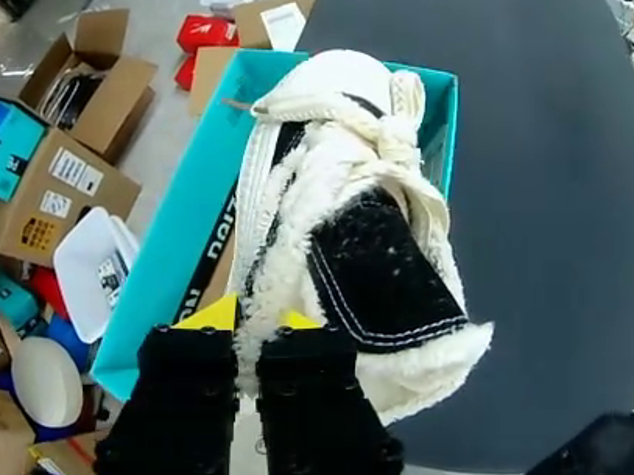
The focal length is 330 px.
Give the depth of the spot at pixel <148, 78> relative to the camera. Round it.

111 centimeters

Estimate depth: the spot at pixel <162, 13>. Round it.

162 centimeters

Check if the spot at pixel <232, 162> is closer to camera than the spot at pixel <179, 89>.

Yes

Relative to the spot at pixel <139, 259>, how far back does the spot at pixel <103, 204> sit? Round it.

88 centimeters

For this image, determine the depth of the spot at pixel <485, 59>. Round it.

40 centimeters

I'm wondering how far the spot at pixel <103, 204> is from the spot at pixel <179, 89>. Round it.

72 centimeters

Between the spot at pixel <148, 78> and the spot at pixel <485, 59>, what's the distance? Round it.

125 centimeters

